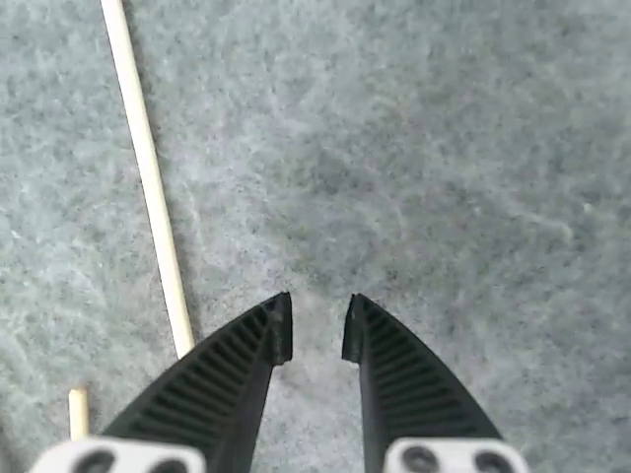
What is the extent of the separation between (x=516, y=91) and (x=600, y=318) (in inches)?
2.60

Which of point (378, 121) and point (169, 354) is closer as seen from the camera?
point (378, 121)

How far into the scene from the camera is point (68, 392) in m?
0.165

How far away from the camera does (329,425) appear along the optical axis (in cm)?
14.6

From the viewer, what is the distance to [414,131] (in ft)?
0.417

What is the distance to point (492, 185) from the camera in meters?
0.125

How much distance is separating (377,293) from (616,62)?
0.287 ft

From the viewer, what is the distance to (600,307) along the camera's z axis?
4.82 inches

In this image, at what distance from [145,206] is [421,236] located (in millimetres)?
89

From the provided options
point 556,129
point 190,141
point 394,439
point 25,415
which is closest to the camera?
point 394,439

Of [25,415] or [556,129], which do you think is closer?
[556,129]

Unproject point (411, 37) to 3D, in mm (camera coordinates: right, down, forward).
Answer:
(28, -53, 124)

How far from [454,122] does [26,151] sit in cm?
14.1

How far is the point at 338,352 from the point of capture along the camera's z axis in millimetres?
142

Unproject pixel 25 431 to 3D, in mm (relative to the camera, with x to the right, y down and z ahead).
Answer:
(-110, 77, 172)

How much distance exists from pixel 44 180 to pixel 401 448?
14.4cm

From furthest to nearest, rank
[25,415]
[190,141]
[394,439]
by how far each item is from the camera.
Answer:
[25,415]
[190,141]
[394,439]

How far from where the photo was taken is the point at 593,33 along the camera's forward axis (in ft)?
0.373

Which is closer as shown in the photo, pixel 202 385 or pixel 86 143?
pixel 202 385

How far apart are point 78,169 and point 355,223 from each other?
95 mm

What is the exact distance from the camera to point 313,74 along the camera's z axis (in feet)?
0.430

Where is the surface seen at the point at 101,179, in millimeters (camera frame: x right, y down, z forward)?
(-71, -17, 151)

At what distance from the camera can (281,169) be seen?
0.451ft
